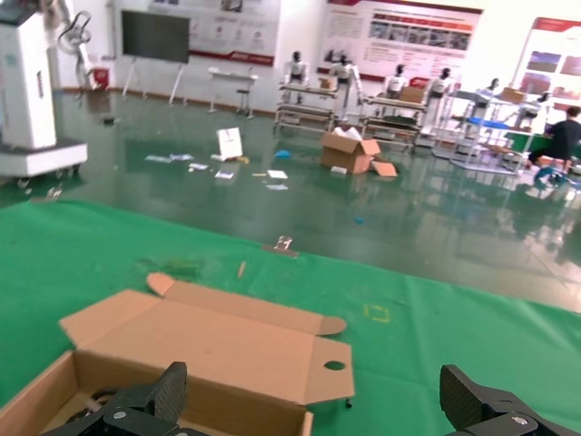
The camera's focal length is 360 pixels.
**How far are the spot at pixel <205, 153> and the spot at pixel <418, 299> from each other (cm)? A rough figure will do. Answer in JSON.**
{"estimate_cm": 403}

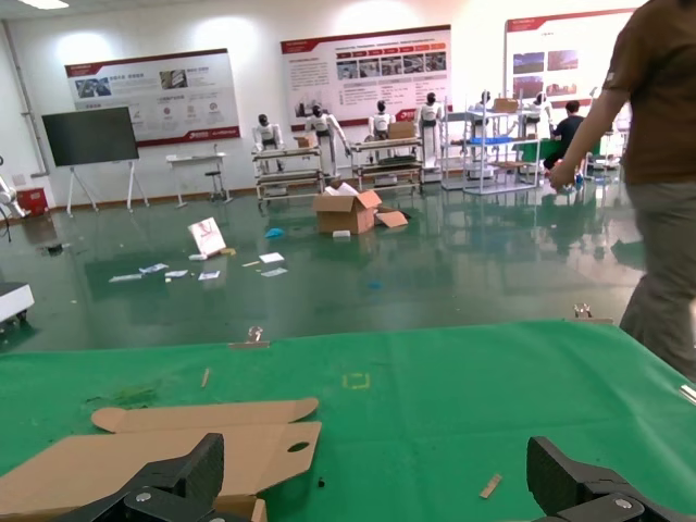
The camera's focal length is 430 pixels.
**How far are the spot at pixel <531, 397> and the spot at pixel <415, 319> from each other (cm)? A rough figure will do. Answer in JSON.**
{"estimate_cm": 211}

